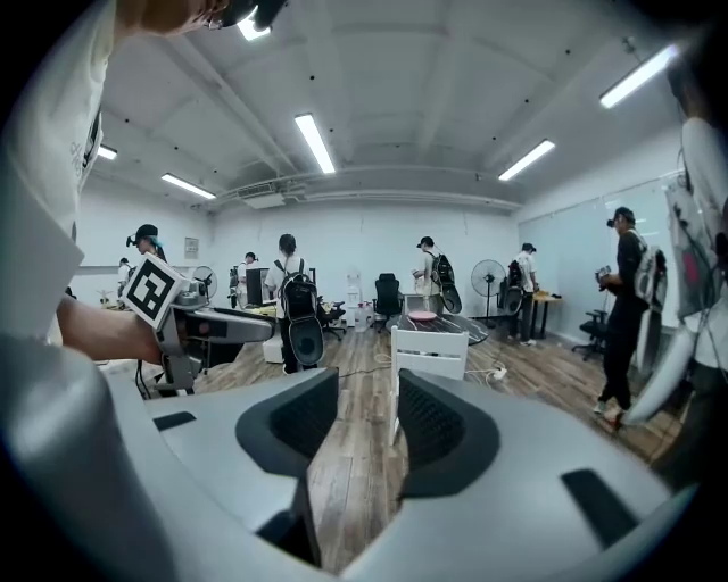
estimated 3D distance, the floor fan near column 489, row 275 to the pink dish near column 422, row 315 ... 2.75 metres.
estimated 3D distance, point column 389, row 232 to point column 503, row 182 ... 3.23 metres.
estimated 3D distance, point column 371, row 300 to point column 419, row 182 ... 2.93 metres.
estimated 3D distance, point column 394, row 184 to point column 251, row 359 ... 4.27 metres.
lens-to-pink dish near column 422, row 315 distance ... 1.48 metres.
